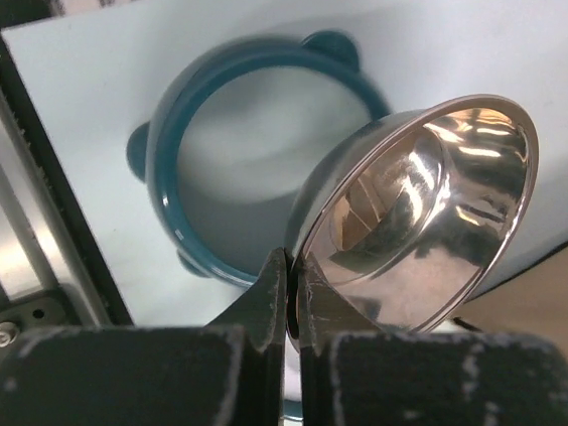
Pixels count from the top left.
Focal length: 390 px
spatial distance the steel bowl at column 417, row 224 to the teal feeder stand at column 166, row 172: 5 inches.
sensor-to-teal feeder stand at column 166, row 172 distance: 8 inches.
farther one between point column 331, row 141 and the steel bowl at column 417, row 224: Point column 331, row 141.
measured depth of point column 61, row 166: 10 inches.
